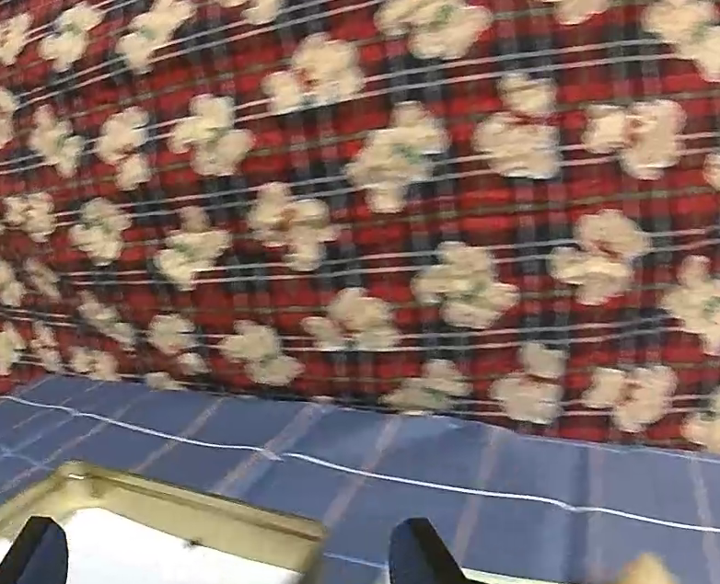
The z-distance from the camera to point column 109, row 97 is 467 mm.
Going straight from point column 109, row 97 to point column 73, row 540 covers 386 mm.
As the crow flies, point column 606, row 155 to point column 112, row 232 is 440 mm.
In this photo, of point column 401, row 184 and point column 73, row 540, the one closer to the camera is point column 73, row 540.
Point column 112, row 232 appears at a camera distance of 511 mm.
